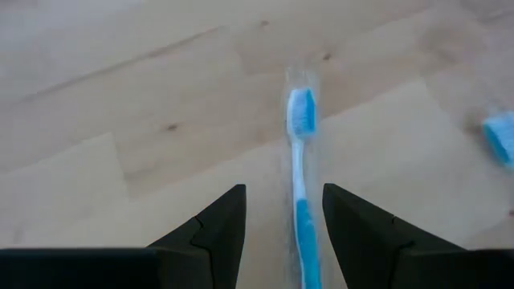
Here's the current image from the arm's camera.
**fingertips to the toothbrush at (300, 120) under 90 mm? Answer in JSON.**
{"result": true}

